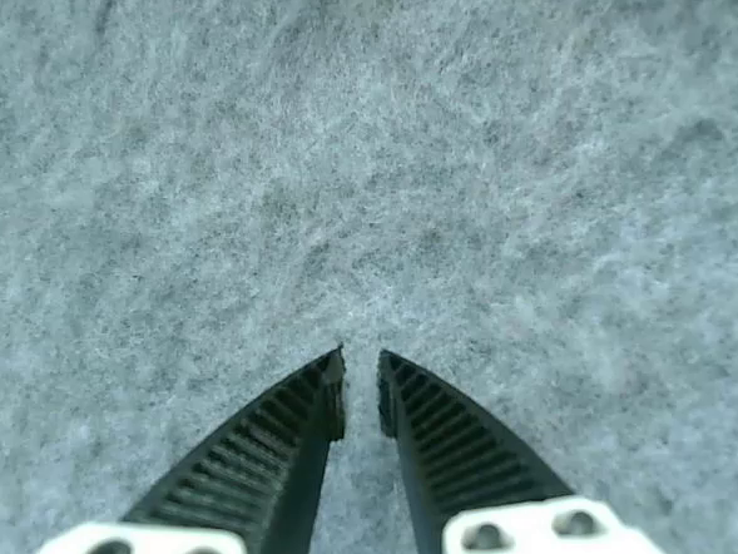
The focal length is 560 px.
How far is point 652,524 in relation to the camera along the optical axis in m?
0.119

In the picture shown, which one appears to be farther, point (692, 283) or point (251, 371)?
point (251, 371)

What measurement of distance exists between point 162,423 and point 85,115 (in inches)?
3.53

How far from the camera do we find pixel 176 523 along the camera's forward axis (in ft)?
0.262

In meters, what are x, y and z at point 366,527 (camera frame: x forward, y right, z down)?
(0.135, -0.001, 0.059)

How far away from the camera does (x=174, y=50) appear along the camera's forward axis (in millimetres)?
156

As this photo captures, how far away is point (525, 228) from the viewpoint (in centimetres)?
12.8

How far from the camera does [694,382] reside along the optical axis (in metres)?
0.118

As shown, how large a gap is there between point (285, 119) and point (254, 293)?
46 mm

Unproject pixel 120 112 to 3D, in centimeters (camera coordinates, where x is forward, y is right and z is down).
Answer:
(16.0, -7.0, -4.6)

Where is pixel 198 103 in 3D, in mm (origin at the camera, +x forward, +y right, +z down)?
(153, -46, -47)

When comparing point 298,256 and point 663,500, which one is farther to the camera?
point 298,256

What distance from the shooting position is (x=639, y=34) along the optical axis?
0.403 ft

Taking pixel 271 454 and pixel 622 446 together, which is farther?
pixel 622 446

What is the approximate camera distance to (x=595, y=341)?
0.123m

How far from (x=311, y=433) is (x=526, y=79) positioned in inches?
3.57

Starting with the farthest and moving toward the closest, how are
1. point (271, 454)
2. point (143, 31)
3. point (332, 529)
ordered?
1. point (143, 31)
2. point (332, 529)
3. point (271, 454)

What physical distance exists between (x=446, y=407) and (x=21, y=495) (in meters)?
0.134

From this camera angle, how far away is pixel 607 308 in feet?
0.403

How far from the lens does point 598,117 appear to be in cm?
12.5

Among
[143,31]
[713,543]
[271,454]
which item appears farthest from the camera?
[143,31]

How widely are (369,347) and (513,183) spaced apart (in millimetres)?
51
